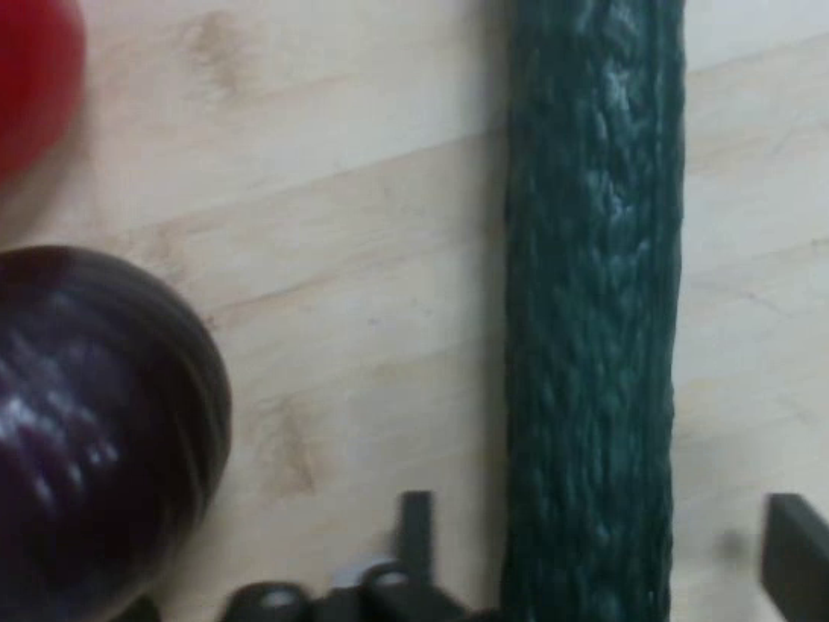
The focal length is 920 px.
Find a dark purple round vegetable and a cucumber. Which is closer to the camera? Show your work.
Dark purple round vegetable: at (96, 405), depth ≈ 15.3 cm
Cucumber: at (598, 64), depth ≈ 18.3 cm
Comparison: 15.3 < 18.3
Answer: dark purple round vegetable
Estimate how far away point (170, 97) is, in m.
0.224
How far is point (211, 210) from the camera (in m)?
0.220
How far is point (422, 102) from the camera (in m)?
0.224
